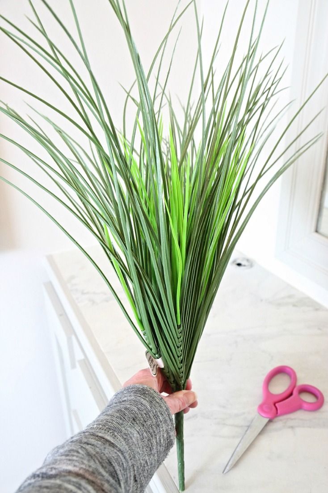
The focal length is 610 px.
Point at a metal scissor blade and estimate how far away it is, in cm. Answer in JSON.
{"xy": [246, 440], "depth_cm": 87.5}
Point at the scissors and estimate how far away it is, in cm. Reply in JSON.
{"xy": [275, 409], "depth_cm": 92.3}
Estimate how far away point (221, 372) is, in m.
1.020
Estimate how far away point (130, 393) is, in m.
0.752
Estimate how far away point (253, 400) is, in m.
0.955
